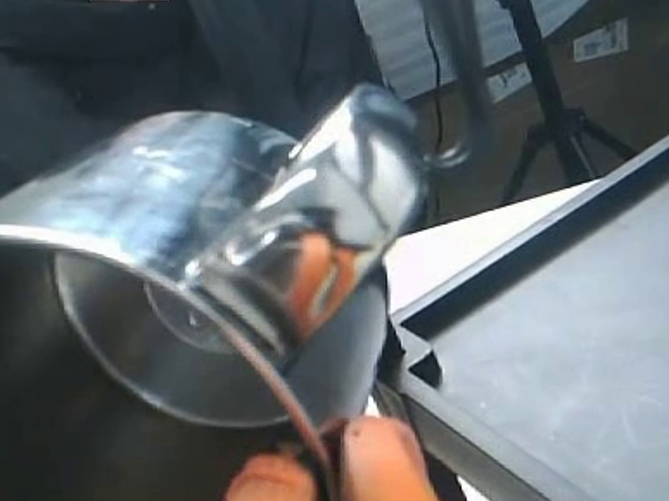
Prompt: Now determine: the tripod or point (x=9, y=180), which is farther from the camera? Write NOT_FOUND for anything that's not in the picture.
Response: tripod

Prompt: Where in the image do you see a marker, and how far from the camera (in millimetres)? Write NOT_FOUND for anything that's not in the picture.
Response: NOT_FOUND

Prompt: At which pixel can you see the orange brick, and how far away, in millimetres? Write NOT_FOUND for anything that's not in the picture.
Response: NOT_FOUND

Prompt: Is point (x=462, y=56) in excess of 60 millimetres from the lens? Write 1 for yes and 0 for no.
Response: 1

